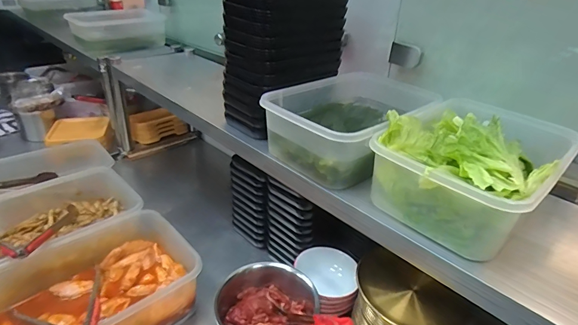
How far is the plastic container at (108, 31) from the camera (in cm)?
127.7
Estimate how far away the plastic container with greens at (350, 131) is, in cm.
69.9
